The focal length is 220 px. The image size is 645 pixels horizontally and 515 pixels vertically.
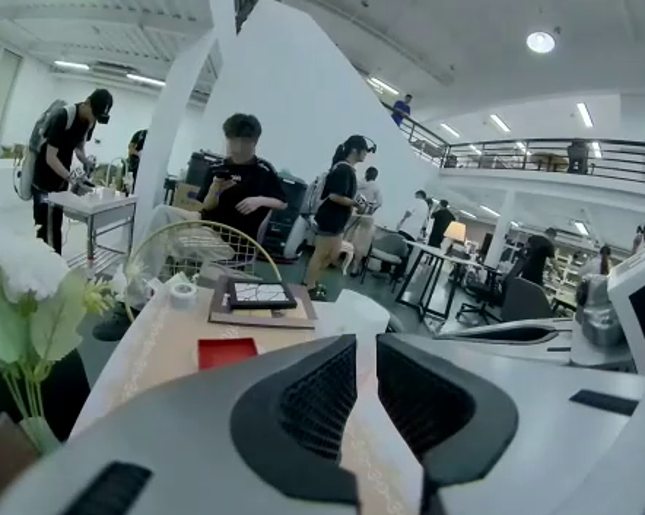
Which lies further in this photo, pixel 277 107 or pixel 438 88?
pixel 438 88

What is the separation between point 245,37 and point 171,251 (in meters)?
3.14

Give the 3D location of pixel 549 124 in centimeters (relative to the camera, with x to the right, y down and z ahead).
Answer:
(482.2, -279.6, 266.5)

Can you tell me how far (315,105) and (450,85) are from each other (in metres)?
4.17

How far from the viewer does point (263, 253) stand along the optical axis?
92.1 cm

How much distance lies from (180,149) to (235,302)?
4.35 metres

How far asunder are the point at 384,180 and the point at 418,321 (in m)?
2.43

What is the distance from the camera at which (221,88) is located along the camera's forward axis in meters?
2.34

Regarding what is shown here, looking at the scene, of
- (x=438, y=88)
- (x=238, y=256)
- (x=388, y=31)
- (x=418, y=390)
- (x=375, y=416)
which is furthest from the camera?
(x=438, y=88)

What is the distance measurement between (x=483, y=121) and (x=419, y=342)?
6.72 metres

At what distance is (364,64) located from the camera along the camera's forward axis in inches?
160.25

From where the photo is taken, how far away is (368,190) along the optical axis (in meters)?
2.86

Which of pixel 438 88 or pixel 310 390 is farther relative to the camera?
pixel 438 88

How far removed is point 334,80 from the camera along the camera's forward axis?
8.781 feet

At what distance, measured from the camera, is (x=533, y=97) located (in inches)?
102.23

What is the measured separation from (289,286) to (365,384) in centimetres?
32.5

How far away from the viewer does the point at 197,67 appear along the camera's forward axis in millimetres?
1669

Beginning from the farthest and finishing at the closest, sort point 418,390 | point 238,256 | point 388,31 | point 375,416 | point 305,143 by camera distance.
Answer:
point 388,31 → point 305,143 → point 238,256 → point 375,416 → point 418,390

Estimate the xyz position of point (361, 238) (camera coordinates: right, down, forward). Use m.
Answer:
(0.528, -0.258, 2.990)

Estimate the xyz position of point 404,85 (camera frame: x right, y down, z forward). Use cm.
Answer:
(197.8, -442.8, 435.5)

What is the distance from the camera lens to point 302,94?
2.63 m

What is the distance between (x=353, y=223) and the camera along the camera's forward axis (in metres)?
3.04

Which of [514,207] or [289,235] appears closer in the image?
[289,235]
